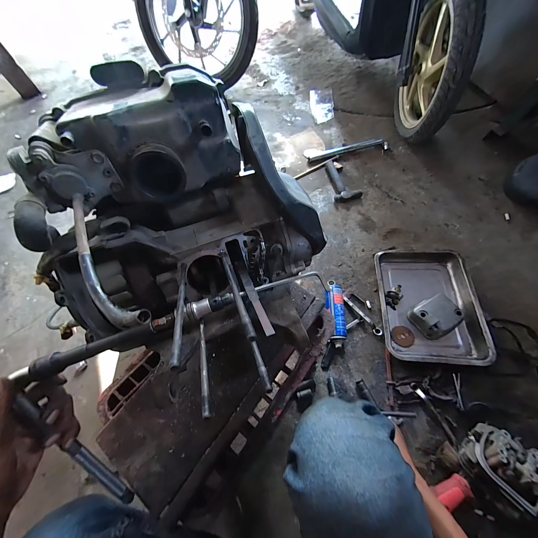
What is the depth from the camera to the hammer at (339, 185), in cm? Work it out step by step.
Opposite edges: (331, 159), (344, 203)
True size parallel to the image plane: about 18.2 cm
Size in pixels = sqrt((344 - 331)^2 + (203 - 159)^2) = 46 px
Focal length: about 240 px
Depth = focal length * true size / size in pixels = 240 * 18.2 / 46 = 95.0 cm
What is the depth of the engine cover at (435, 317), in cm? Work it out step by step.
Opposite edges: (418, 331), (452, 301)
True size parallel to the image plane: about 13.0 cm
Size in pixels = sqrt((452 - 418)^2 + (331 - 301)^2) = 45 px
Depth = focal length * true size / size in pixels = 240 * 13.0 / 45 = 69.3 cm
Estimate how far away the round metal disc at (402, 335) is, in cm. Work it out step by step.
Opposite edges: (390, 337), (415, 337)
True size parallel to the image plane: about 7.1 cm
Size in pixels = 415 - 390 = 25 px
Depth = focal length * true size / size in pixels = 240 * 7.1 / 25 = 68.2 cm
